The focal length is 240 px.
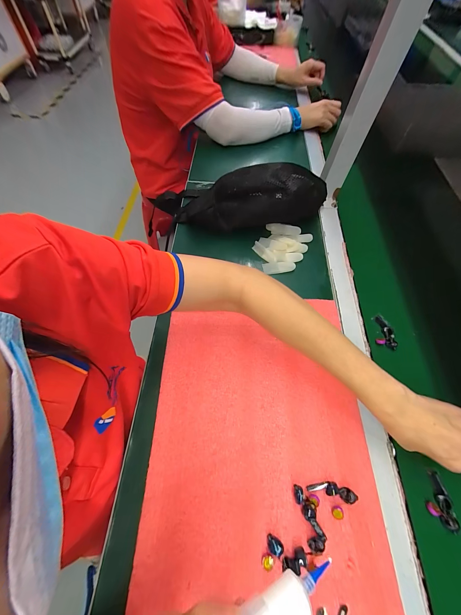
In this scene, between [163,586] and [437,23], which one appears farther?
[437,23]

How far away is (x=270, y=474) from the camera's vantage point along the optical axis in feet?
0.932

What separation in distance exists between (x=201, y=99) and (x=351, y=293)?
59.6cm

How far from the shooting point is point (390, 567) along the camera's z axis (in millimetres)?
249

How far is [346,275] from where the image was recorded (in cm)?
43.9

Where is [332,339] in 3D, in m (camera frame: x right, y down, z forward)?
(0.113, 0.035, 0.266)

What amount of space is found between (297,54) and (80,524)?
159.4 cm

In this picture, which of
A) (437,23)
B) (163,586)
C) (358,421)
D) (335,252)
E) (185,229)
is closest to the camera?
(163,586)

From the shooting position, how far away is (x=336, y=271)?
1.478ft

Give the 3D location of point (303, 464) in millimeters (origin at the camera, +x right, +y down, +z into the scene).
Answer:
(88, 190, 290)

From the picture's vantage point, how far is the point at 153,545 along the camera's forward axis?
25.2 cm

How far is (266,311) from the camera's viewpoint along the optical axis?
274mm

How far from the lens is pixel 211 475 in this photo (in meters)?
0.285

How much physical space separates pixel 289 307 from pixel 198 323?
16.2cm

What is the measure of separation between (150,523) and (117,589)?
0.186ft

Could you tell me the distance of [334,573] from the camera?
24.5 centimetres

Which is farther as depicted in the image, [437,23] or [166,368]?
[437,23]

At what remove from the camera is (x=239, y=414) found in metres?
0.316

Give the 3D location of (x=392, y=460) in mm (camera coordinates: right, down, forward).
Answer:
(204, 194, 304)

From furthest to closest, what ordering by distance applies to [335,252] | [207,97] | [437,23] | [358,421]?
[437,23] → [207,97] → [335,252] → [358,421]

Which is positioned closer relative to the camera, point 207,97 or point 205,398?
point 205,398

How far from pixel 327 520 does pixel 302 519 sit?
0.027 metres

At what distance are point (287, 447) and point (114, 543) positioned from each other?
0.213 m
